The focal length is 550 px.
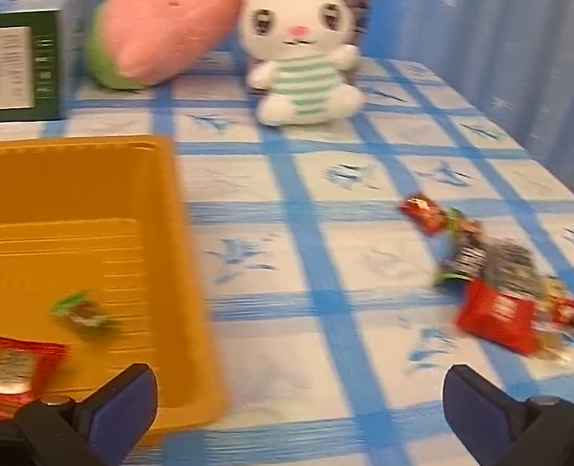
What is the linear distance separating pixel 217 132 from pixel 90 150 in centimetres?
19.1

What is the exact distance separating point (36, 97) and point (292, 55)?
0.284 metres

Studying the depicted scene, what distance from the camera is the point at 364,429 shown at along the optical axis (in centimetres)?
31.6

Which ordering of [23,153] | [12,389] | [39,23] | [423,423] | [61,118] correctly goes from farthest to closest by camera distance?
[61,118], [39,23], [23,153], [423,423], [12,389]

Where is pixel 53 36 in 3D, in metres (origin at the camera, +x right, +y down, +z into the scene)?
(-0.244, -0.206, 0.509)

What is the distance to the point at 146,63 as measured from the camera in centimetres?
57.8

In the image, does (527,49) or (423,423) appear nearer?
(423,423)

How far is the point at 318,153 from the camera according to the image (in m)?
0.568

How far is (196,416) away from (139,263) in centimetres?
19.2

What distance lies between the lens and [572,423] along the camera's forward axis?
0.270 feet

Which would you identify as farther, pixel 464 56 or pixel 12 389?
pixel 464 56

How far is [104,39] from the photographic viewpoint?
59.4 cm

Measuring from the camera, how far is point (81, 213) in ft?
1.411

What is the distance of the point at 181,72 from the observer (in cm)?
70.8

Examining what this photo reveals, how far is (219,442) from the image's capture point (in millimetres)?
297

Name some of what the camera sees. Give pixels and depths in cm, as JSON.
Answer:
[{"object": "green candy", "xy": [82, 310], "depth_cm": 33.9}, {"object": "red candy", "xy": [16, 374], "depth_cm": 27.2}, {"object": "white bunny plush", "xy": [305, 52], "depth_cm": 56.7}, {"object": "pink plush", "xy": [159, 30], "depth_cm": 58.6}]

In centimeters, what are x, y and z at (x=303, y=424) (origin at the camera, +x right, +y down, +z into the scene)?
(0.9, 11.5, 31.4)

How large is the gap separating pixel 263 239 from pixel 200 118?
0.708 ft
